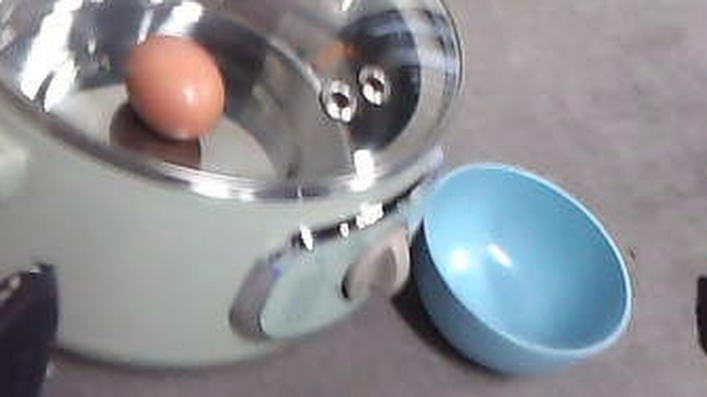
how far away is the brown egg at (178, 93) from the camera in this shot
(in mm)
448
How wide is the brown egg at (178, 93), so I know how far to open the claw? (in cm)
4.4
